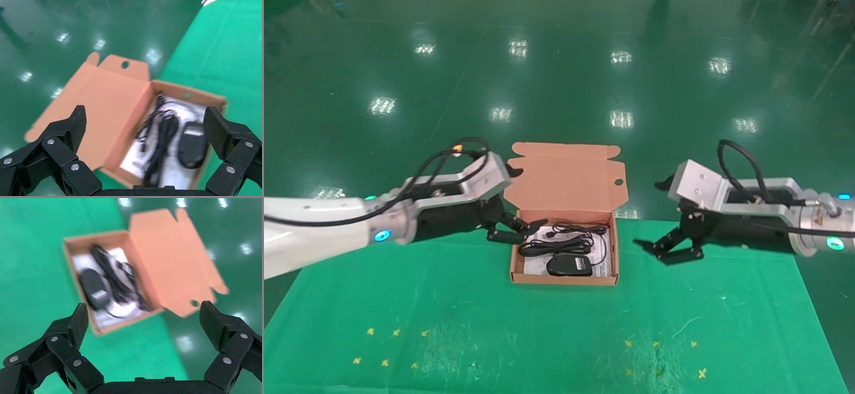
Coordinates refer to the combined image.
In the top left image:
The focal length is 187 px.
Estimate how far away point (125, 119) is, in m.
0.412
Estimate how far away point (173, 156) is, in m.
0.372
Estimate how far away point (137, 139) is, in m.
0.426
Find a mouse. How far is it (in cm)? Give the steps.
Position in the image: (192, 145)
Opposite edges: (186, 167), (200, 122)
Size in pixels = √((200 − 186)² + (167 − 122)²) = 47 px
Physical size ≈ 9.2 cm
Depth = focal length × physical size ÷ size in pixels = 187 × 9.2 ÷ 47 = 36.6 cm
